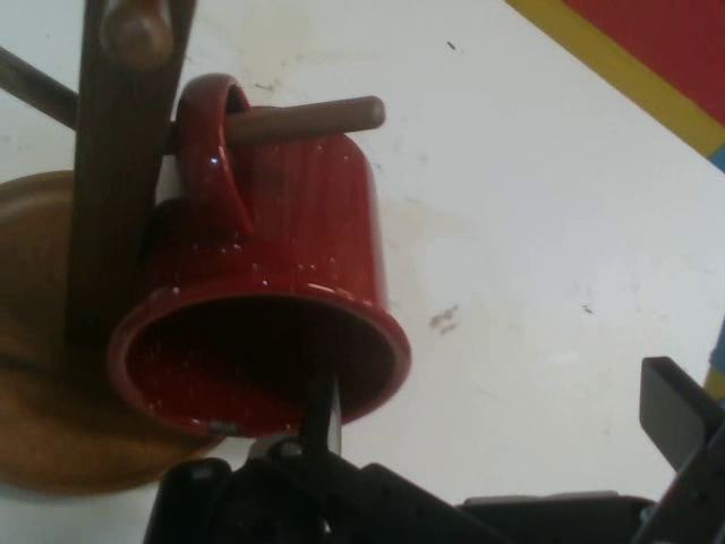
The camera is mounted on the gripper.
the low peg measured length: 4.7 cm
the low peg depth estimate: 19.6 cm
